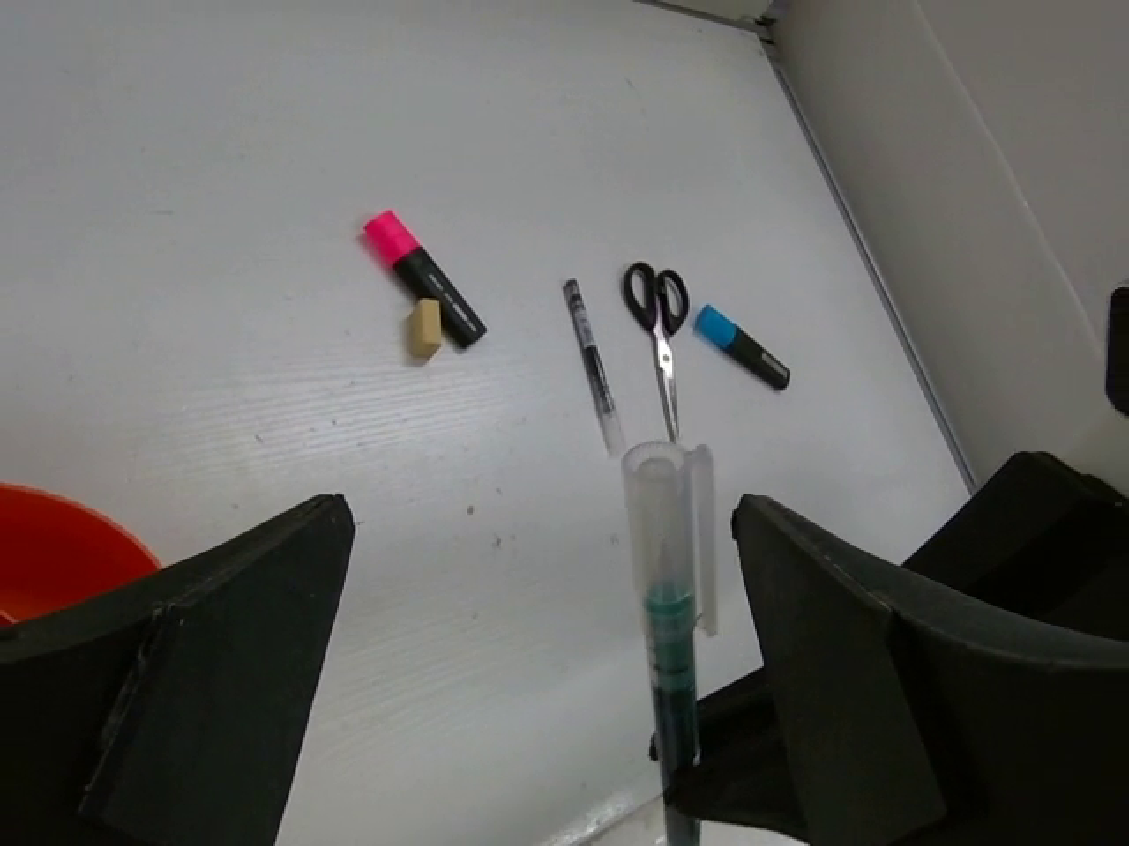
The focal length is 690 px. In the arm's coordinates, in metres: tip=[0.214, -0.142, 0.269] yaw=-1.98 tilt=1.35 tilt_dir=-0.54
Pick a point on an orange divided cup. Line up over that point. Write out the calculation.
Orange divided cup: pixel (64, 554)
Spot straight below the gripper: (310, 646)
Offset right in the picture ≈ -0.110 m
Offset up in the picture ≈ 0.023 m
Picture right, in the arm's axes = (cos(yaw), sin(yaw)) = (cos(-1.98), sin(-1.98)) = (-0.398, -0.917)
Picture up, in the arm's axes = (-sin(yaw), cos(yaw)) = (0.917, -0.398)
Move = offset right × picture right + offset up × picture up = -0.110 × (-0.398, -0.917) + 0.023 × (0.917, -0.398) = (0.065, 0.092) m
Target = tip + move = (0.214, -0.142) + (0.065, 0.092) = (0.279, -0.050) m
Distance to move = √(0.065² + 0.092²) = 0.113 m
Lined up to begin with (within 0.02 m)? 0.113 ≥ 0.02, so no
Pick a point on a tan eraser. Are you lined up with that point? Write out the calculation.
Tan eraser: pixel (426, 333)
Spot straight below the gripper: (310, 646)
Offset right in the picture ≈ 0.039 m
Offset up in the picture ≈ 0.192 m
Picture right, in the arm's axes = (cos(yaw), sin(yaw)) = (cos(-1.98), sin(-1.98)) = (-0.398, -0.917)
Picture up, in the arm's axes = (-sin(yaw), cos(yaw)) = (0.917, -0.398)
Move = offset right × picture right + offset up × picture up = 0.039 × (-0.398, -0.917) + 0.192 × (0.917, -0.398) = (0.161, -0.112) m
Target = tip + move = (0.214, -0.142) + (0.161, -0.112) = (0.375, -0.254) m
Distance to move = √(0.161² + (-0.112)²) = 0.196 m
Lined up (within 0.02 m)? 0.196 ≥ 0.02, so no
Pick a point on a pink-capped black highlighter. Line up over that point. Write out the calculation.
Pink-capped black highlighter: pixel (406, 256)
Spot straight below the gripper: (310, 646)
Offset right in the picture ≈ 0.021 m
Offset up in the picture ≈ 0.248 m
Picture right, in the arm's axes = (cos(yaw), sin(yaw)) = (cos(-1.98), sin(-1.98)) = (-0.398, -0.917)
Picture up, in the arm's axes = (-sin(yaw), cos(yaw)) = (0.917, -0.398)
Move = offset right × picture right + offset up × picture up = 0.021 × (-0.398, -0.917) + 0.248 × (0.917, -0.398) = (0.219, -0.118) m
Target = tip + move = (0.214, -0.142) + (0.219, -0.118) = (0.433, -0.260) m
Distance to move = √(0.219² + (-0.118)²) = 0.249 m
Lined up to begin with (within 0.02 m)? 0.249 ≥ 0.02, so no
